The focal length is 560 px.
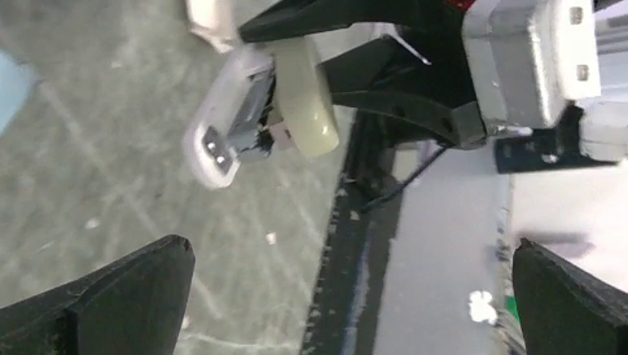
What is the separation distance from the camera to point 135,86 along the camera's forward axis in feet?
1.20

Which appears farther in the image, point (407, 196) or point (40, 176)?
point (407, 196)

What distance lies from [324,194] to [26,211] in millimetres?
278

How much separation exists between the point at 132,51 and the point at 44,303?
0.961ft

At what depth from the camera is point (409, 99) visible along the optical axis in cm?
25.3

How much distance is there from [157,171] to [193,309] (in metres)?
0.10

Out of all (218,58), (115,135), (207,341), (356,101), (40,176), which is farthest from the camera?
(218,58)

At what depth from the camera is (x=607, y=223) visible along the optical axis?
2.04m

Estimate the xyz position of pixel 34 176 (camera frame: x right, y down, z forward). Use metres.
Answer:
(-0.146, 0.000, 0.310)

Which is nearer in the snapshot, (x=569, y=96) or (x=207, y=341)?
(x=569, y=96)

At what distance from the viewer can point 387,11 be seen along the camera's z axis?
0.23 metres

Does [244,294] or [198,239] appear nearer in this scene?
[198,239]

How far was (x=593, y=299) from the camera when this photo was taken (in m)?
0.09

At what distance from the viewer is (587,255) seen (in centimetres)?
230.3

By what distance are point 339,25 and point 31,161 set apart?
0.18 metres

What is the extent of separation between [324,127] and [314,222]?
0.942 feet

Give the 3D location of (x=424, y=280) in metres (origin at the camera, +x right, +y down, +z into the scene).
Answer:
(0.140, 0.130, 0.697)

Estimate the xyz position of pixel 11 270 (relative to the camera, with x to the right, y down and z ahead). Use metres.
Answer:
(-0.151, 0.047, 0.296)

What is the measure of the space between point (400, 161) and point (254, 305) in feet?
0.92

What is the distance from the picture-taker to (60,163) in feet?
1.06

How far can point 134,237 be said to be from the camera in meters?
0.36

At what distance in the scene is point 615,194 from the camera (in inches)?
73.85

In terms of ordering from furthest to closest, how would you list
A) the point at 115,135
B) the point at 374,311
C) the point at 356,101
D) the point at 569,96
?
the point at 374,311 → the point at 115,135 → the point at 356,101 → the point at 569,96
